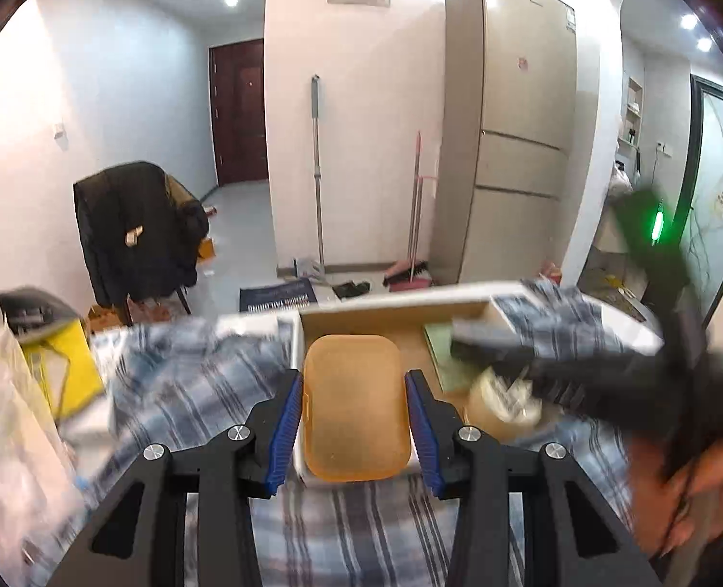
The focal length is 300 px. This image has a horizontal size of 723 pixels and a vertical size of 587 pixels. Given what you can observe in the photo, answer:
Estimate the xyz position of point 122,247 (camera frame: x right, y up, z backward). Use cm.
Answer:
(-104.7, 20.9, -97.8)

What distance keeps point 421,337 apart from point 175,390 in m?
0.280

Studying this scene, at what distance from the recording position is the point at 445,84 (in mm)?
1236

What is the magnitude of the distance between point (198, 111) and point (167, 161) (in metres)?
1.119

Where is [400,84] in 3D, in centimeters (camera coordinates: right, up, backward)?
(20.9, 108.2, -124.8)

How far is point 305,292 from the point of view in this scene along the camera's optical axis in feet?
5.454

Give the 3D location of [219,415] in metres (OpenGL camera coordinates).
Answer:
(-0.130, -0.112, -0.234)

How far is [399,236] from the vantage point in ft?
5.725

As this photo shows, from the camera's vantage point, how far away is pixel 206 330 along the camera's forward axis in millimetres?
346

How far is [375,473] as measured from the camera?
9.9 centimetres

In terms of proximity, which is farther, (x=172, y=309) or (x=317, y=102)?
(x=172, y=309)

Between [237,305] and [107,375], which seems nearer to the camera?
[107,375]

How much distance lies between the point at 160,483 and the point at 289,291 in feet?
5.417

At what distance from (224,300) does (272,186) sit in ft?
2.311

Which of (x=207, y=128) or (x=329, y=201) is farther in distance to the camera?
(x=207, y=128)

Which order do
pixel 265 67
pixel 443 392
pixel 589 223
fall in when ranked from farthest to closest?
pixel 589 223
pixel 265 67
pixel 443 392

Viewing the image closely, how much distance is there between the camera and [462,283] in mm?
1429

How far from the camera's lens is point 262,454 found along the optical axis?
6.7cm

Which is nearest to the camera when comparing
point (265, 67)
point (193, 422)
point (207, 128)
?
point (193, 422)

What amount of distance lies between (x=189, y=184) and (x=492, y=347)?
355.5 cm

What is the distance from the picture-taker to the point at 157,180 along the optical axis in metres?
0.991

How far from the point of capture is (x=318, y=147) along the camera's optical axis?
140.2cm

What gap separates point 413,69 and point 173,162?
2.480m
